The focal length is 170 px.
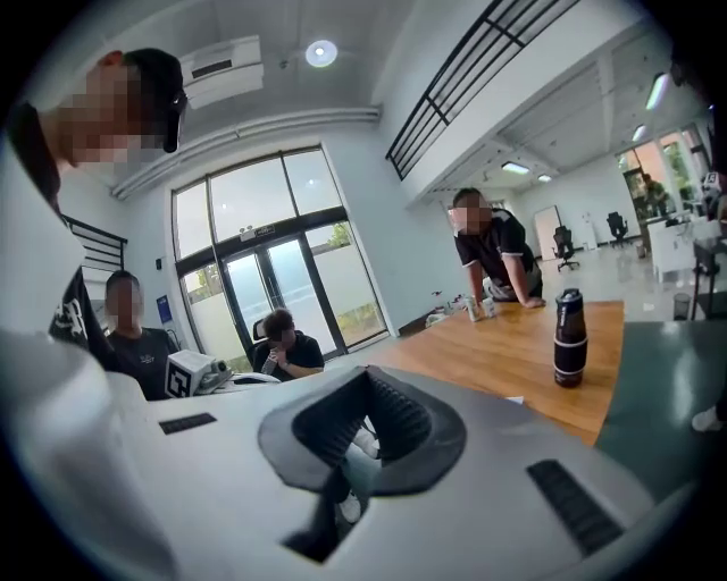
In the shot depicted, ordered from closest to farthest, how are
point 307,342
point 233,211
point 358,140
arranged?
1. point 307,342
2. point 233,211
3. point 358,140

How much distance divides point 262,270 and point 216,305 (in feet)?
3.641

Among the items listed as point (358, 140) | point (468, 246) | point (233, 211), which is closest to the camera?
point (468, 246)

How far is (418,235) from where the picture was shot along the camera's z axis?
3.413m

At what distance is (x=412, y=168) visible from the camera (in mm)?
2708

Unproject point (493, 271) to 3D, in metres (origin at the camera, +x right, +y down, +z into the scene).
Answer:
(0.874, -0.085, 1.022)

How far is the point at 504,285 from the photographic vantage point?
1010 mm

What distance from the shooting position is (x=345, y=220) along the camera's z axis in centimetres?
330.3

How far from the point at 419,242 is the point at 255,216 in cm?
330.2

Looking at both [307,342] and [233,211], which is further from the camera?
[233,211]

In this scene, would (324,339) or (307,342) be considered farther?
(324,339)

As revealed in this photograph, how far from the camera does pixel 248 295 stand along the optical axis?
2736 mm

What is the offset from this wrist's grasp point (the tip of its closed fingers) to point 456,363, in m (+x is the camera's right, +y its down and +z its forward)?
(0.379, 0.278, 0.522)

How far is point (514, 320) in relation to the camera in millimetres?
723

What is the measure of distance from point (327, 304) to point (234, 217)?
8.176 feet

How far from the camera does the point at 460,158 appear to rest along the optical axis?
1891mm

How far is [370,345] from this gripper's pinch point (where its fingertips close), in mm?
3298

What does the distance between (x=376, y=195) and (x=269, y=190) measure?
2.157m

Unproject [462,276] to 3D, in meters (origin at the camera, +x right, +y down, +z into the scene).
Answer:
(2.227, -0.181, 3.658)

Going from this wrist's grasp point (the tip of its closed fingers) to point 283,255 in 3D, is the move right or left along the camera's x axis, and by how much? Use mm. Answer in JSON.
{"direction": "left", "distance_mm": 1519}

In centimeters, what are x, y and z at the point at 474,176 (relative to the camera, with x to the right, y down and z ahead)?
(243.9, -243.9, 313.1)

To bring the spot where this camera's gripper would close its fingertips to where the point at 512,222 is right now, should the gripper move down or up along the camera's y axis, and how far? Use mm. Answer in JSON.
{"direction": "up", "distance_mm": 408}

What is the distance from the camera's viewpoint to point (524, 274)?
2.547ft

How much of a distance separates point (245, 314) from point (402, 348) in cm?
295.2

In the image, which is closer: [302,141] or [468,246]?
[468,246]

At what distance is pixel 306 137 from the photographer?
2880mm

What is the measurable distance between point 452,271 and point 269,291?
374.5 cm
